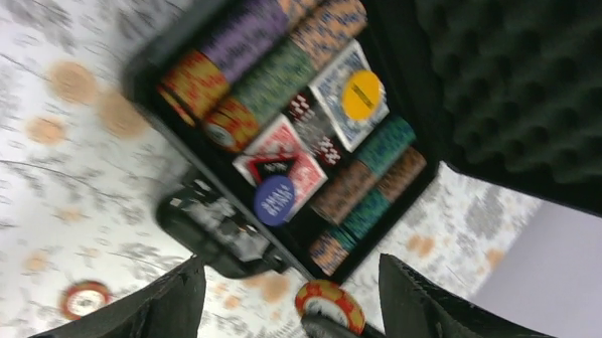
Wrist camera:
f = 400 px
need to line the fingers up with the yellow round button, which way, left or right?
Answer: right
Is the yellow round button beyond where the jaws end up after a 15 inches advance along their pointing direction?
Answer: Nope
